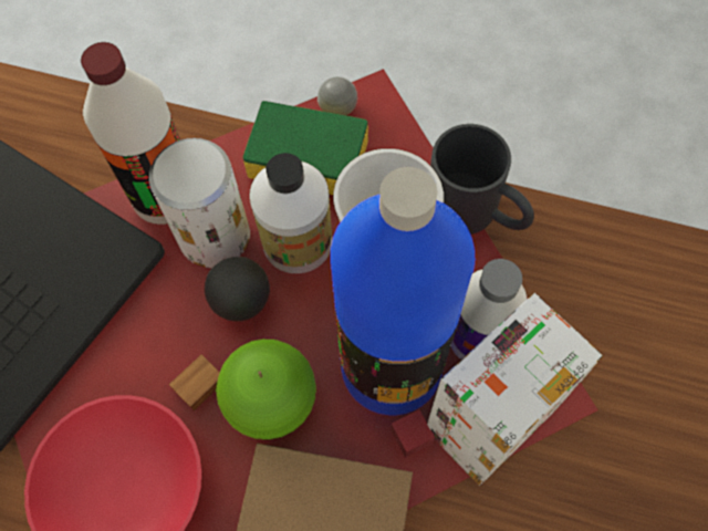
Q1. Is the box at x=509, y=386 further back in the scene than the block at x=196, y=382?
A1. no

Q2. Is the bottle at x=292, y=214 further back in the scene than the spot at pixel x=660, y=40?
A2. no

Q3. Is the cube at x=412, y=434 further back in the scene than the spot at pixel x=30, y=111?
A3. no

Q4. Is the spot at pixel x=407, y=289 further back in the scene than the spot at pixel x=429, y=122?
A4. no

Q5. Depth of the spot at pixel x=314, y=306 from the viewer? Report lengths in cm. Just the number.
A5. 73.2

